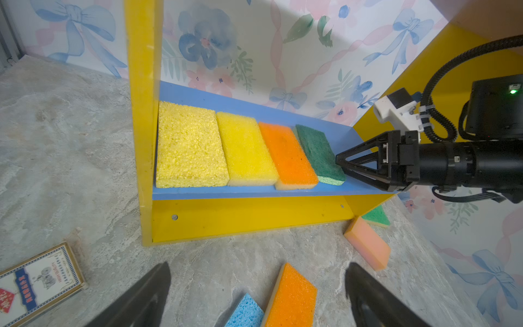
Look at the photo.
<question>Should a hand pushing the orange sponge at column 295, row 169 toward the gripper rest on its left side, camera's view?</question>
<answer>No.</answer>
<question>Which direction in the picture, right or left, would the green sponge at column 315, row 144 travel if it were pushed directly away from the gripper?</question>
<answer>Right.</answer>
